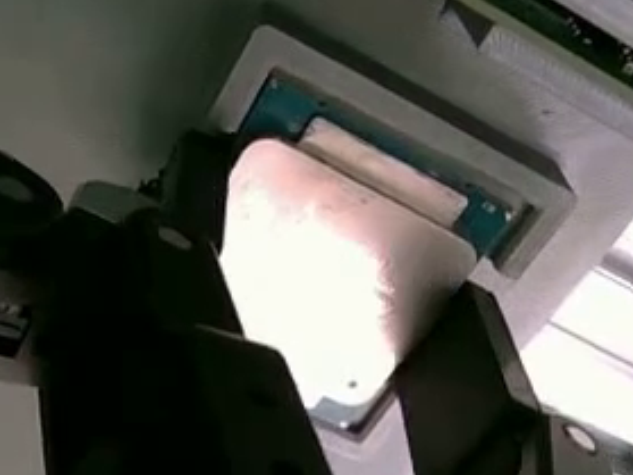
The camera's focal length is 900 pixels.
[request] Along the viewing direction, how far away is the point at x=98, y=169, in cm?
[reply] 15.4 cm
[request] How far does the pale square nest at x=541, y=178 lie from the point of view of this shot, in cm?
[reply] 14.5 cm
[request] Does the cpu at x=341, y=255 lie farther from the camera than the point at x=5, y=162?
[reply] yes
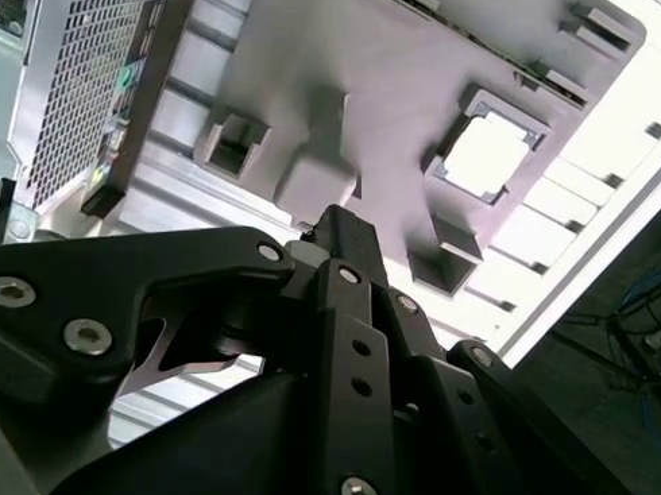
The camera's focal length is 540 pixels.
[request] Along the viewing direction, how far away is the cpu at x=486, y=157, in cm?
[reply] 34.9 cm
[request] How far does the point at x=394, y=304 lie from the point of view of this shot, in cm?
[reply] 12.7 cm
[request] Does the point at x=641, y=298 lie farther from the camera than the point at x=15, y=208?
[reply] yes
